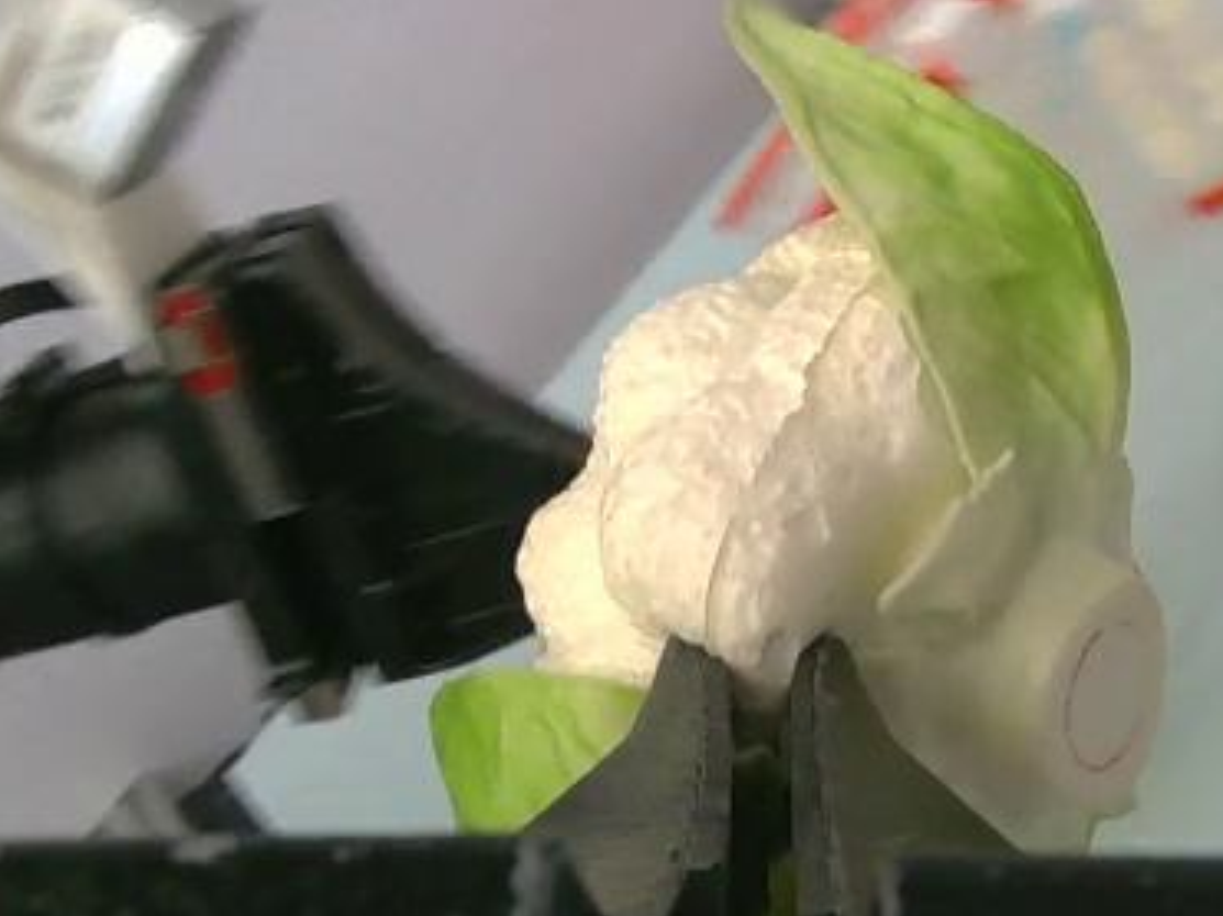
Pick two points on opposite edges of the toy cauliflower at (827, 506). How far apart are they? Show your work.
True span ≈ 7.2 cm
Edge pixels: (597, 408), (1161, 649)
Span in pixels = √((1161 - 597)² + (649 - 408)²) = 613 px
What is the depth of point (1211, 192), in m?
0.60
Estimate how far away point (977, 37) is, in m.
0.77
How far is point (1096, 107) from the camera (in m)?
0.67
